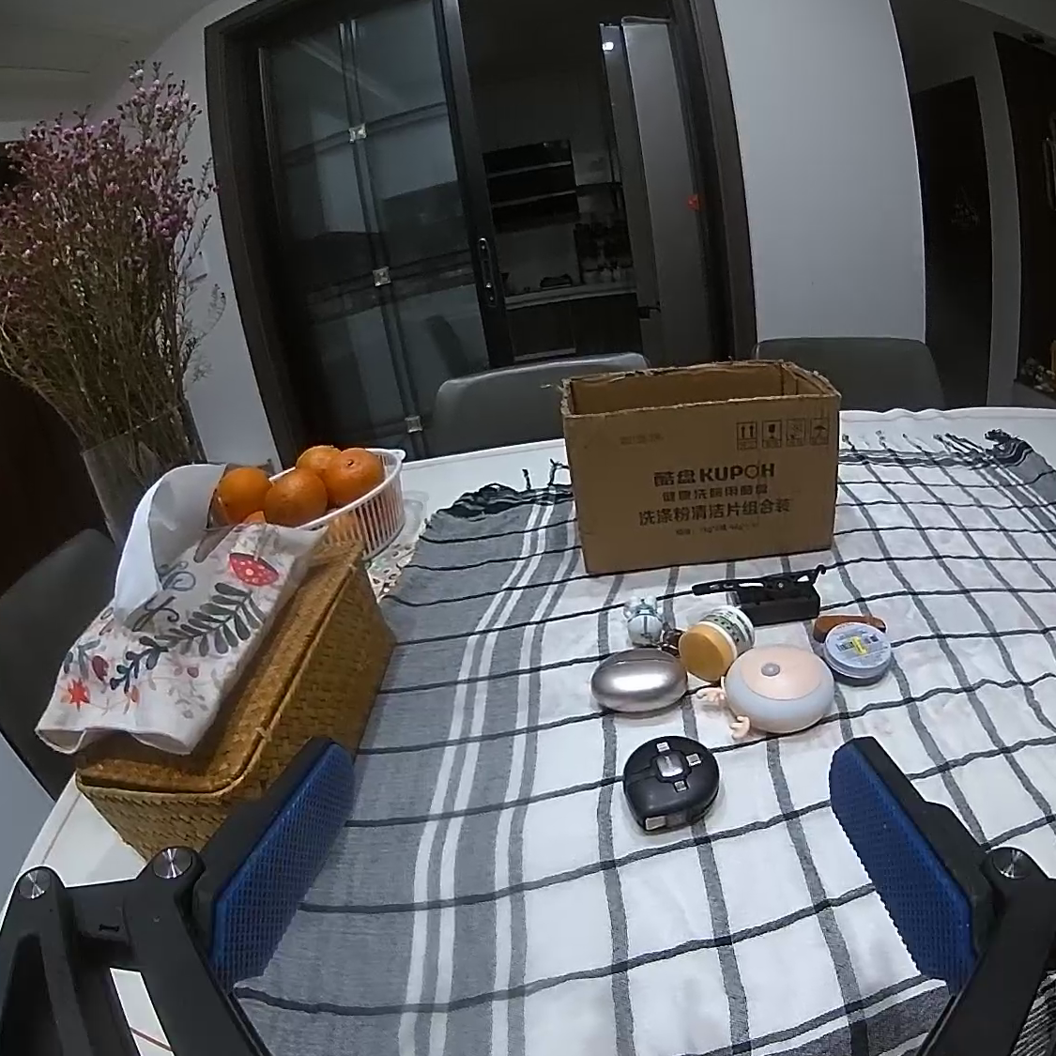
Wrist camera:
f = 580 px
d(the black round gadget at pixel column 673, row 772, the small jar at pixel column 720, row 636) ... 11cm
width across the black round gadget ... 5cm
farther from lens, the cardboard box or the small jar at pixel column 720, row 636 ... the cardboard box
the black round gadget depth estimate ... 30cm
